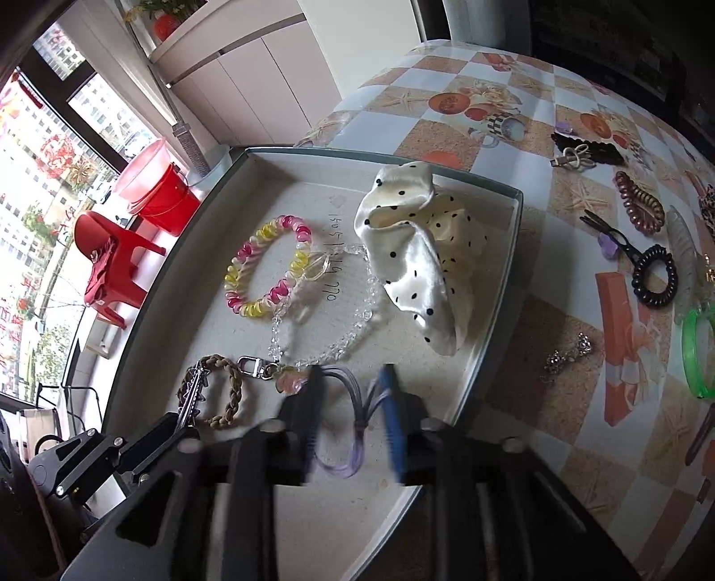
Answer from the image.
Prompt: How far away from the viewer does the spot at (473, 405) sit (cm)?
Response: Measured from the camera, the spot at (473, 405) is 12.0 cm away.

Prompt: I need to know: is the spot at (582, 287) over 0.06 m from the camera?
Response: yep

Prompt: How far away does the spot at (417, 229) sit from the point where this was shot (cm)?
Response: The spot at (417, 229) appears at a camera distance of 9.6 cm.

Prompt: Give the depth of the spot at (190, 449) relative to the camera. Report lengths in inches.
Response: The camera sees the spot at (190, 449) at a depth of 2.6 in.

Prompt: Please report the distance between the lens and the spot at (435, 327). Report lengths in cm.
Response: The distance between the lens and the spot at (435, 327) is 9.2 cm.

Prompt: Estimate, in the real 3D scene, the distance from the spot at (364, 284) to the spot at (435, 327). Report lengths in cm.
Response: The estimated distance from the spot at (435, 327) to the spot at (364, 284) is 6.6 cm.

